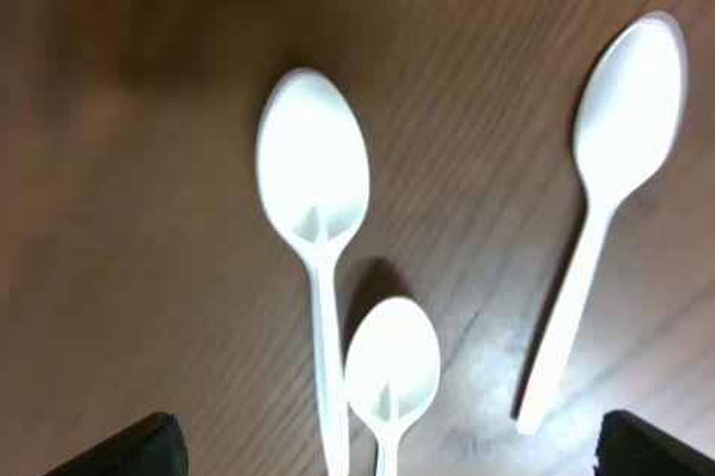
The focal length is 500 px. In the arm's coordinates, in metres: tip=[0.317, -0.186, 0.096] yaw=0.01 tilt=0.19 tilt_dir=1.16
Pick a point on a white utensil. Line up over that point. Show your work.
White utensil: pixel (394, 349)
Going straight down, the gripper lands at: (362, 293)
Offset right in the image: about 0.013 m
Offset up in the image: about -0.021 m
Image right, in the arm's axes = (cos(yaw), sin(yaw)) = (cos(0.01), sin(0.01)) = (1.000, 0.010)
Image up, in the arm's axes = (-sin(yaw), cos(yaw)) = (-0.010, 1.000)
Move = offset right * image right + offset up * image up = 0.013 * (1.000, 0.010) + (-0.021) * (-0.010, 1.000) = (0.013, -0.021) m
Target = tip + move = (0.317, -0.186) + (0.013, -0.021) = (0.330, -0.207) m
Distance to move = sqrt(0.013^2 + (-0.021)^2) = 0.025 m
Already lined up (within 0.02 m)? 0.025 >= 0.02, so no
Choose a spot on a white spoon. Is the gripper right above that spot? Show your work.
White spoon: pixel (632, 108)
Going straight down, the gripper lands at: (362, 293)
Offset right in the image: about 0.097 m
Offset up in the image: about 0.070 m
Image right, in the arm's axes = (cos(yaw), sin(yaw)) = (cos(0.01), sin(0.01)) = (1.000, 0.010)
Image up, in the arm's axes = (-sin(yaw), cos(yaw)) = (-0.010, 1.000)
Move = offset right * image right + offset up * image up = 0.097 * (1.000, 0.010) + 0.070 * (-0.010, 1.000) = (0.096, 0.071) m
Target = tip + move = (0.317, -0.186) + (0.096, 0.071) = (0.413, -0.115) m
Distance to move = sqrt(0.096^2 + 0.071^2) = 0.119 m
Lined up (within 0.02 m)? 0.119 >= 0.02, so no
